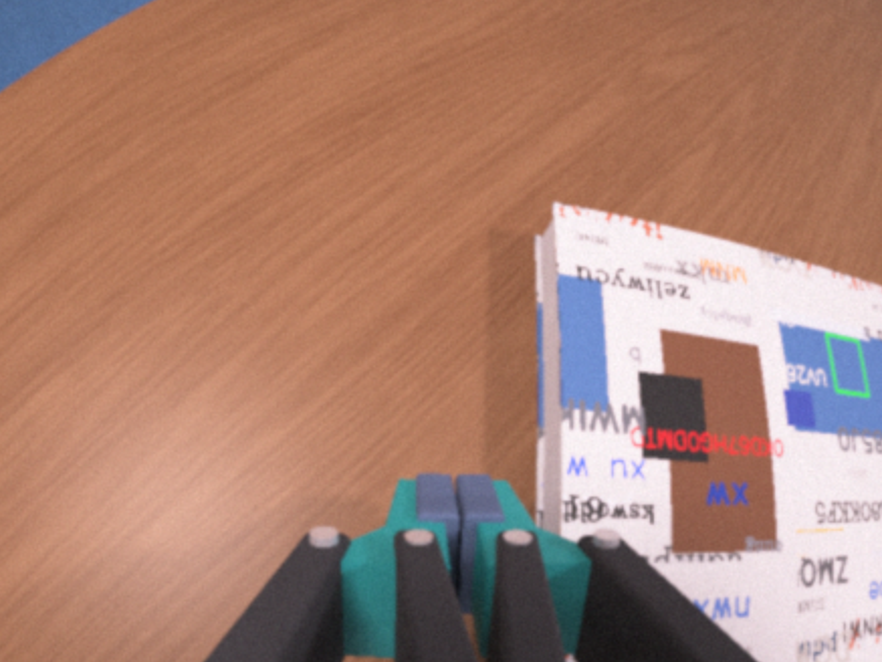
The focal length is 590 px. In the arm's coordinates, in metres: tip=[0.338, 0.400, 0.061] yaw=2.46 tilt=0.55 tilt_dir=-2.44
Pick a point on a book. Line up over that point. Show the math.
Book: at (751, 481)
Spot straight below the gripper: (433, 528)
Offset right in the picture ≈ 0.086 m
Offset up in the picture ≈ 0.009 m
Picture right, in the arm's axes = (cos(yaw), sin(yaw)) = (cos(2.46), sin(2.46)) = (-0.777, 0.630)
Picture up, in the arm's axes = (-sin(yaw), cos(yaw)) = (-0.630, -0.777)
Move = offset right × picture right + offset up × picture up = 0.086 × (-0.777, 0.630) + 0.009 × (-0.630, -0.777) = (-0.072, 0.047) m
New position = tip + move = (0.338, 0.400) + (-0.072, 0.047) = (0.266, 0.447) m
Distance to move = √((-0.072)² + 0.047²) = 0.086 m
Already lined up (within 0.02 m)? 0.086 ≥ 0.02, so no
